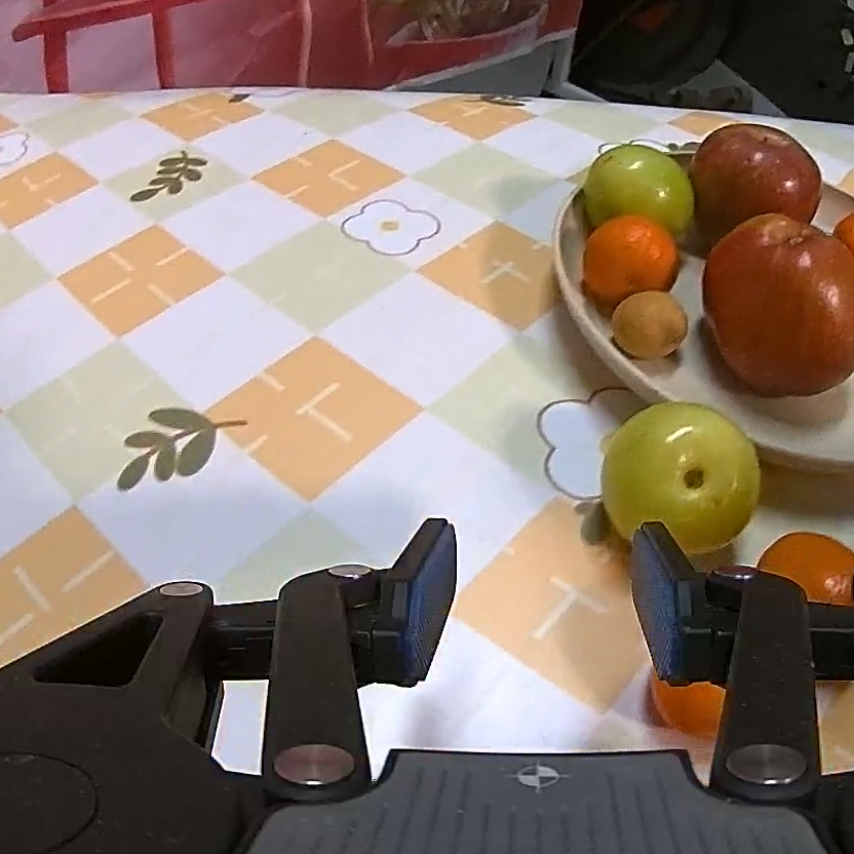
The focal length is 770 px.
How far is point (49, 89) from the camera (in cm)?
62.2
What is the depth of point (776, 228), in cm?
26.9
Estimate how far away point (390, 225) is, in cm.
33.8
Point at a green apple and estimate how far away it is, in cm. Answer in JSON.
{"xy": [684, 467], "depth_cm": 21.0}
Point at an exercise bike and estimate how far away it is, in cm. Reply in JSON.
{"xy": [671, 3], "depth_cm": 126.5}
